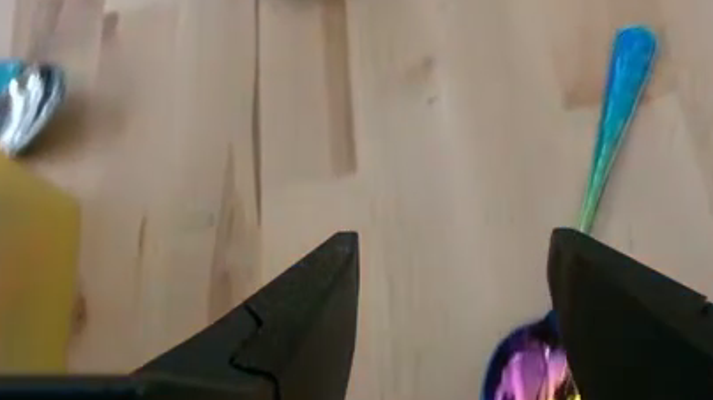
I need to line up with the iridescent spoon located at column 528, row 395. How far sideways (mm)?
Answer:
right 30 millimeters
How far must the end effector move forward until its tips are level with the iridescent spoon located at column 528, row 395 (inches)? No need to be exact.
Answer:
2 inches
